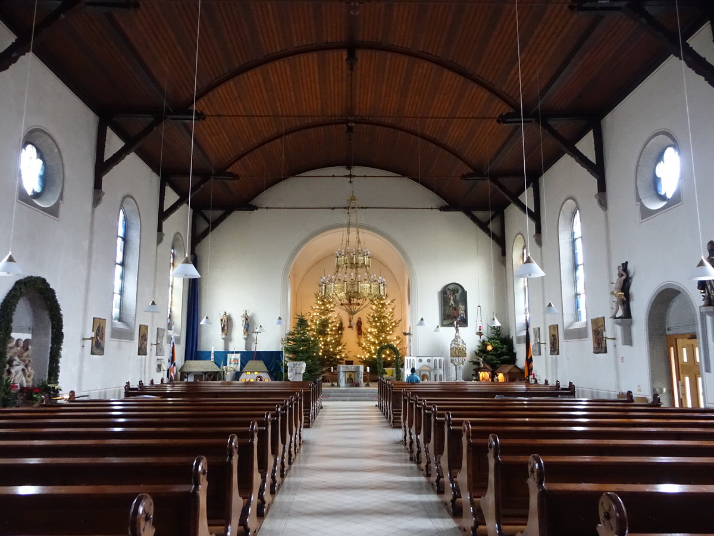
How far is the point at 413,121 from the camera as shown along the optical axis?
46.7 feet

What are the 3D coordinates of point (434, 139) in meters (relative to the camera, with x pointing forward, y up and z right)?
(14.80, 3.53, 2.13)

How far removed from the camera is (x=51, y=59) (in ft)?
28.3

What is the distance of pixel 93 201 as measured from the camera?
10.4 meters

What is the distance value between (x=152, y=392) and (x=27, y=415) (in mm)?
3555

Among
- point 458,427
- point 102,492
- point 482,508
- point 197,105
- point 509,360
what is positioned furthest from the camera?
point 509,360

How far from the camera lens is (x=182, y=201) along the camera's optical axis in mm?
14227

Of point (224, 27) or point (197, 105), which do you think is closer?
point (224, 27)

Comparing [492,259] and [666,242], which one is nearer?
[666,242]

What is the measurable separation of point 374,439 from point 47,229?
20.7 ft

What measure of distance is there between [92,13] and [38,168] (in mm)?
2832

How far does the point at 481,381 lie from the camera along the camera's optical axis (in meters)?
14.2

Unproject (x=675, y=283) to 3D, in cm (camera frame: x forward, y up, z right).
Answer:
(837, -24, 493)

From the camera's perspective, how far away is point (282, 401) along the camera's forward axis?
282 inches

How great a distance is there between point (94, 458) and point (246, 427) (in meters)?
1.35

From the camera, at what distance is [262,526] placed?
14.0 ft

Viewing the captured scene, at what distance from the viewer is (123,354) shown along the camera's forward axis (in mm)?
11984

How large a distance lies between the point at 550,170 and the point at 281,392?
9058 millimetres

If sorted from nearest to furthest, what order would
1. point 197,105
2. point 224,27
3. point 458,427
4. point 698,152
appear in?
1. point 458,427
2. point 698,152
3. point 224,27
4. point 197,105

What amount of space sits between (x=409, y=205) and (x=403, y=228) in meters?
0.82

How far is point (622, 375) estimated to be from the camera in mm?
10055

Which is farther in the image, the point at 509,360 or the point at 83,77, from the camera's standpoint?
the point at 509,360

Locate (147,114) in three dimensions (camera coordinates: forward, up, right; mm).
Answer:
(10688, 3048, -4157)
